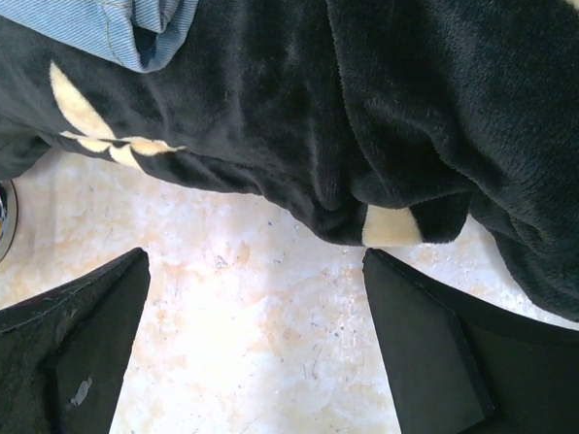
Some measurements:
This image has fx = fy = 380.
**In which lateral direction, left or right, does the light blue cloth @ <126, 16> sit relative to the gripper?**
left

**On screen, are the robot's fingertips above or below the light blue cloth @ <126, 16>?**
below

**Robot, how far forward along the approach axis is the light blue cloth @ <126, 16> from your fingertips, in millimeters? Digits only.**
79

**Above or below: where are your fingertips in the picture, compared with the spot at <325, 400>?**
above

